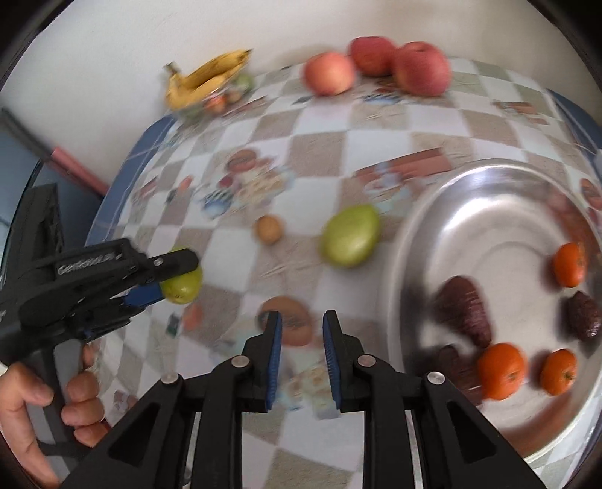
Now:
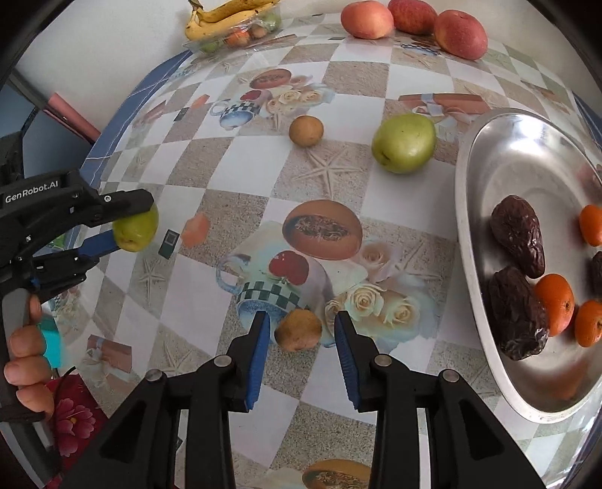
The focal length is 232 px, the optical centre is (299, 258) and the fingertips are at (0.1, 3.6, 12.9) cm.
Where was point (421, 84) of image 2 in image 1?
[377, 151]
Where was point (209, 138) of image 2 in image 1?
[194, 227]
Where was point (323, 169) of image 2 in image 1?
[283, 266]
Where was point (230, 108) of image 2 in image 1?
[210, 196]
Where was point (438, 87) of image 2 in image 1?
[394, 150]
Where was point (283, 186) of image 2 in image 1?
[253, 282]
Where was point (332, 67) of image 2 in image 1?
[293, 144]
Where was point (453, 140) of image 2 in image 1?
[404, 216]
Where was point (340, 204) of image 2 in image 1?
[296, 300]
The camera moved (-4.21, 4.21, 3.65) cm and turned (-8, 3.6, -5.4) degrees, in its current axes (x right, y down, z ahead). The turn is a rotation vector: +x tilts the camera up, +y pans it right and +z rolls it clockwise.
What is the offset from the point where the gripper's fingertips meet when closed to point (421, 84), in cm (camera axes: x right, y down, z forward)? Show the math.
Same point in image 1: (377, 151)
Lens distortion: too large to triangulate
Depth ≈ 15.0 cm
Right of the camera ≈ 11.6 cm
Down from the camera ≈ -16.6 cm
Offset = (right, down, depth) - fingertips = (11.6, -16.6, 15.0) - (0.1, 3.6, 12.9) = (11.5, -20.2, 2.1) cm
Between the fingers? no
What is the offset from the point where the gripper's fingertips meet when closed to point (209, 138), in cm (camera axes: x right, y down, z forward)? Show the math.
Same point in image 1: (194, 227)
Lens distortion: too large to triangulate
Depth ≈ 20.7 cm
Right of the camera ≈ -9.6 cm
Down from the camera ≈ -12.7 cm
Offset = (right, down, depth) - fingertips = (-9.6, -12.7, 20.7) - (0.1, 3.6, 12.9) = (-9.7, -16.3, 7.8) cm
Between the fingers? no
